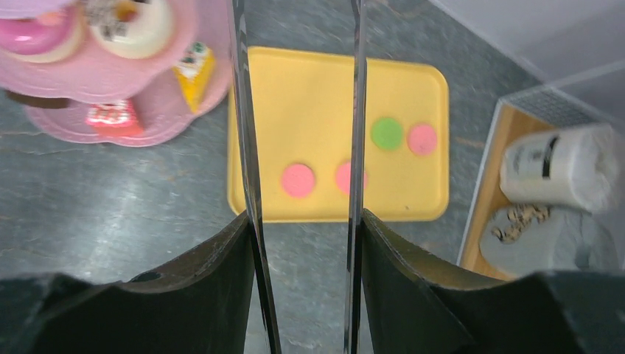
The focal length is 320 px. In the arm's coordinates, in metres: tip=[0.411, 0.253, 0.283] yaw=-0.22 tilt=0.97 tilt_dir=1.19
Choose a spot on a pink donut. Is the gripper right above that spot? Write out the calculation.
Pink donut: pixel (29, 38)
Where the gripper would land: (261, 206)
Error right in the image ≈ -0.188 m
Error up in the image ≈ 0.132 m
Image right, in the arm's axes = (cos(yaw), sin(yaw)) = (cos(-0.22), sin(-0.22)) = (0.976, -0.218)
Image up, in the arm's axes = (-sin(yaw), cos(yaw)) = (0.218, 0.976)
Move = error right × image right + error up × image up = -0.188 × (0.976, -0.218) + 0.132 × (0.218, 0.976) = (-0.155, 0.170) m
New position = tip + move = (0.411, 0.253) + (-0.155, 0.170) = (0.256, 0.423) m
Length of the move = √((-0.155)² + 0.170²) = 0.230 m
Lined up (within 0.02 m)? 0.230 ≥ 0.02, so no
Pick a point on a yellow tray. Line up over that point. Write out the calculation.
Yellow tray: pixel (302, 80)
Where the gripper would land: (261, 206)
Error right in the image ≈ 0.052 m
Error up in the image ≈ 0.164 m
Image right, in the arm's axes = (cos(yaw), sin(yaw)) = (cos(-0.22), sin(-0.22)) = (0.976, -0.218)
Image up, in the arm's axes = (-sin(yaw), cos(yaw)) = (0.218, 0.976)
Move = error right × image right + error up × image up = 0.052 × (0.976, -0.218) + 0.164 × (0.218, 0.976) = (0.087, 0.149) m
New position = tip + move = (0.411, 0.253) + (0.087, 0.149) = (0.498, 0.402) m
Length of the move = √(0.087² + 0.149²) = 0.173 m
Already lined up (within 0.02 m)? 0.173 ≥ 0.02, so no
